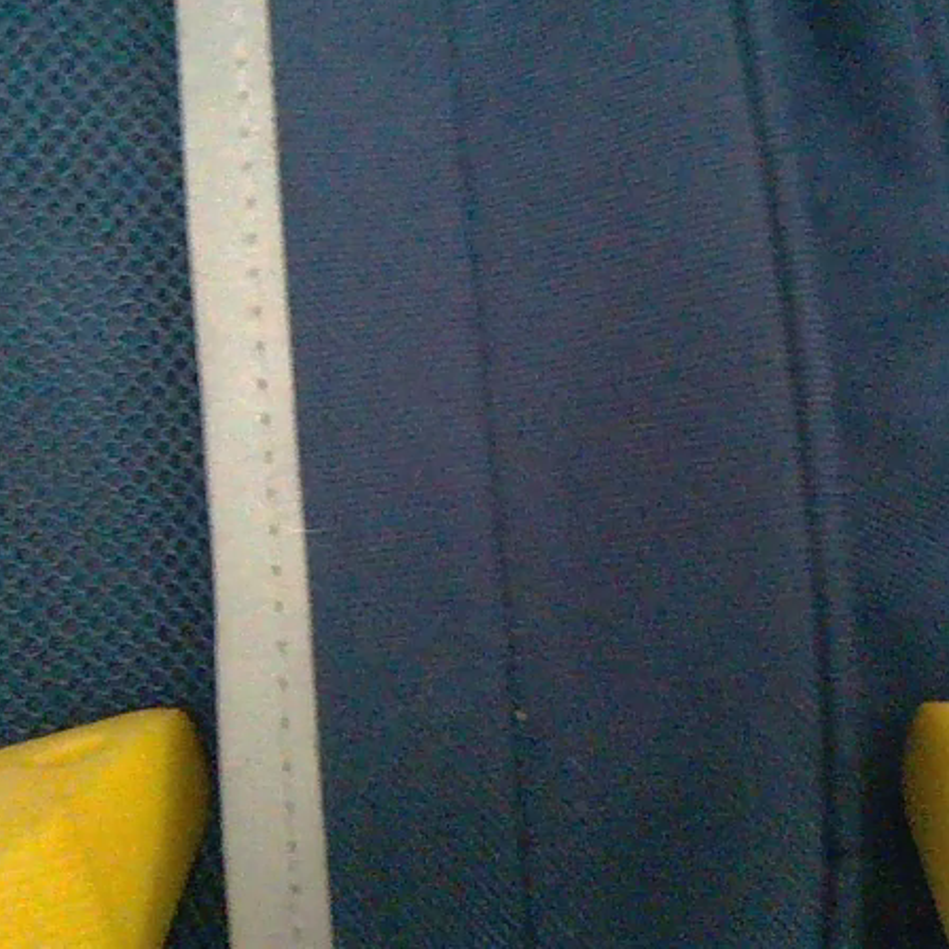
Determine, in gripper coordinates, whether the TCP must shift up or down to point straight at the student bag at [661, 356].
up
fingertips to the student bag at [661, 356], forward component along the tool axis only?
0.025 m
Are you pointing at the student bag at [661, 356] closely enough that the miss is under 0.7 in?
no
